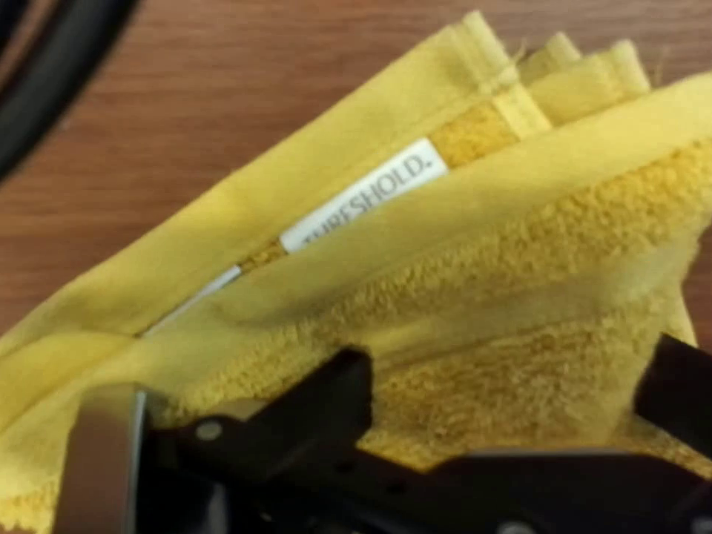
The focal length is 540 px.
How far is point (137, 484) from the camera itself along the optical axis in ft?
0.300

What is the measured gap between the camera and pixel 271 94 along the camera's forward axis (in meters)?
0.154

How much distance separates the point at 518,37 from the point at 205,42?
85mm

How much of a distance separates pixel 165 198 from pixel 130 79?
0.034 metres

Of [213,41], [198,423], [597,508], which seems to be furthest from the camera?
[213,41]

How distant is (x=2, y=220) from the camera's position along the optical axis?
6.54 inches

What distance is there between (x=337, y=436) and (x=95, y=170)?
114 millimetres

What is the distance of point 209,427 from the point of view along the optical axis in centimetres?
10.8

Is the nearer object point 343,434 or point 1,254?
point 343,434

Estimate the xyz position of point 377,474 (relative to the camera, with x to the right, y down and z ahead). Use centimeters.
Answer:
(0.4, 3.3, 8.6)

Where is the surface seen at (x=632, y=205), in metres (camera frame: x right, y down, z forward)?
(0.067, -0.015, 0.128)

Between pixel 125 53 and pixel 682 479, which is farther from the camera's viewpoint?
pixel 125 53

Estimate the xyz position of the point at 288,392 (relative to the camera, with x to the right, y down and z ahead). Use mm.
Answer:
(-14, 27, 117)

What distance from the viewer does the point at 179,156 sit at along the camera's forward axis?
15.9cm

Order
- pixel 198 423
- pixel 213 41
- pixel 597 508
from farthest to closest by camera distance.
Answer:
pixel 213 41, pixel 198 423, pixel 597 508

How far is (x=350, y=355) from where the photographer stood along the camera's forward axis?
13.6cm

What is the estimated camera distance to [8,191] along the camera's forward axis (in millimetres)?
165

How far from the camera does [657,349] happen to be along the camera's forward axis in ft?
0.459

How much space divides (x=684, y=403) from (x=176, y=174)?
0.484 feet

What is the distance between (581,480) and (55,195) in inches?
6.12

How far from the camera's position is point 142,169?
16.0cm

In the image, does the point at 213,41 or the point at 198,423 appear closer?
the point at 198,423

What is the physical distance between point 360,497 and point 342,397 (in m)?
0.037
